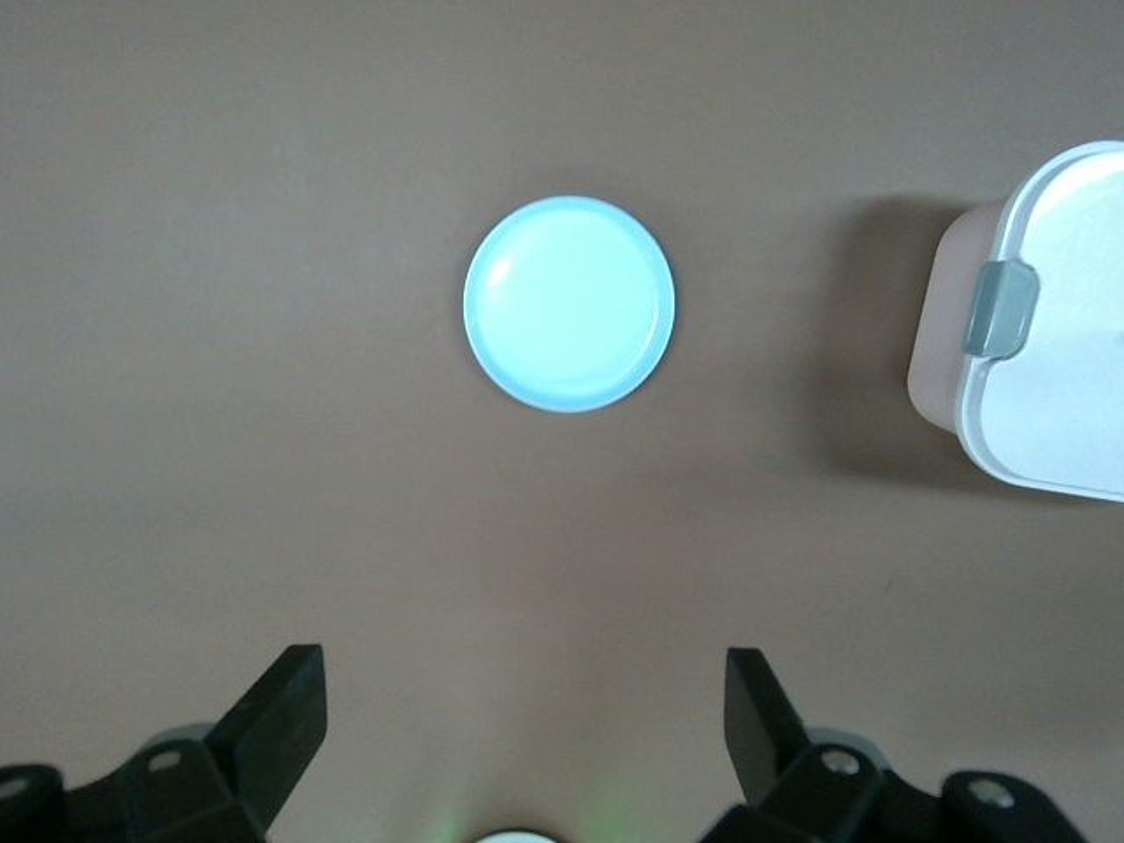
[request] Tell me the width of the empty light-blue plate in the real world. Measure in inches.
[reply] About 7.4 inches.
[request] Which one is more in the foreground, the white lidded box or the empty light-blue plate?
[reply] The white lidded box.
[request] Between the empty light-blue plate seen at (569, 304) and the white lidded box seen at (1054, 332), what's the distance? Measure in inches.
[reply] About 14.5 inches.
